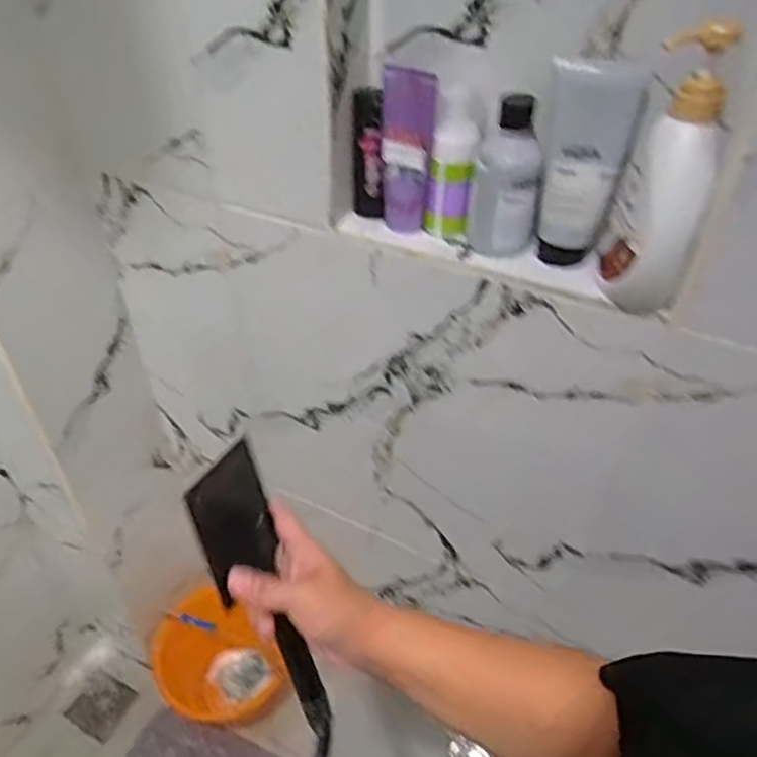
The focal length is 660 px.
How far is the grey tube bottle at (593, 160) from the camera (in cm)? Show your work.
Opposite edges: (603, 59), (573, 265)
Actual size ≈ 18.6 cm
Size in the image = √((603 - 573)² + (265 - 59)²) = 208 px
Depth = focal length × actual size / size in the image = 660 × 18.6 / 208 = 59.0 cm
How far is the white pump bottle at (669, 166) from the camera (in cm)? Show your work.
Opposite edges: (721, 20), (629, 313)
Actual size ≈ 24.4 cm
Size in the image = √((721 - 629)² + (313 - 20)²) = 307 px
Depth = focal length × actual size / size in the image = 660 × 24.4 / 307 = 52.5 cm
